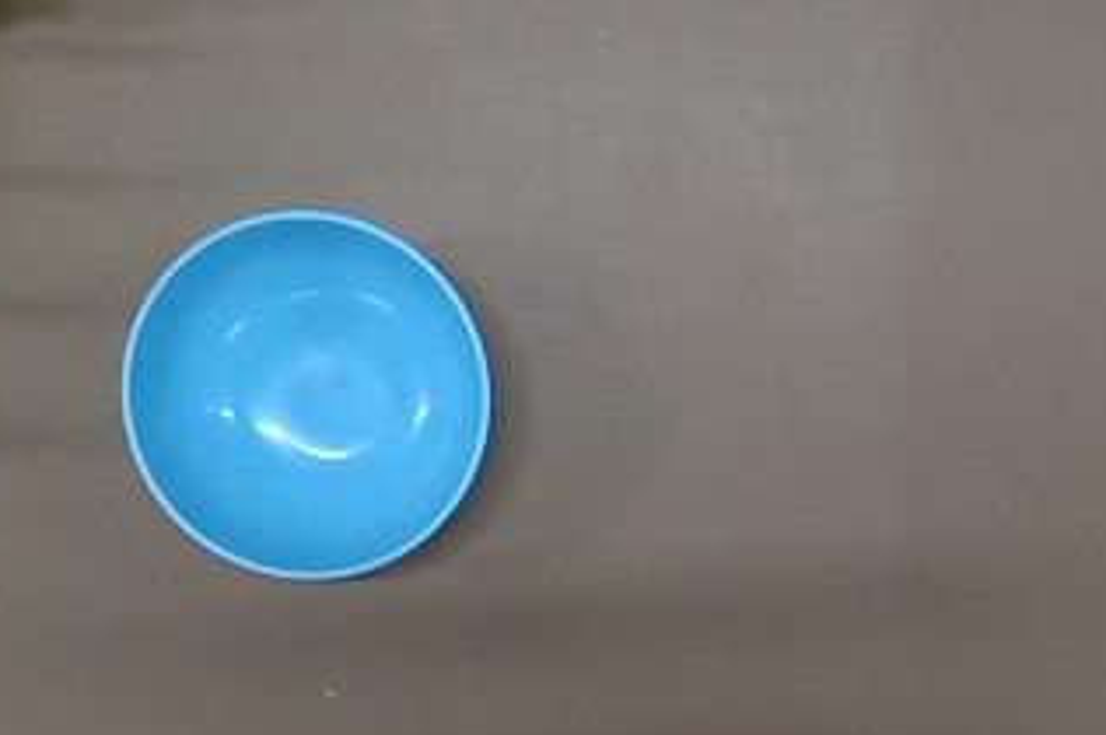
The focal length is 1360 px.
Question: Let's figure out how wide the blue bowl is.
A. 13.5 cm
B. 6.5 cm
Answer: A

Question: Need depth of the blue bowl from the camera.
A. 32.0 cm
B. 52.9 cm
Answer: B

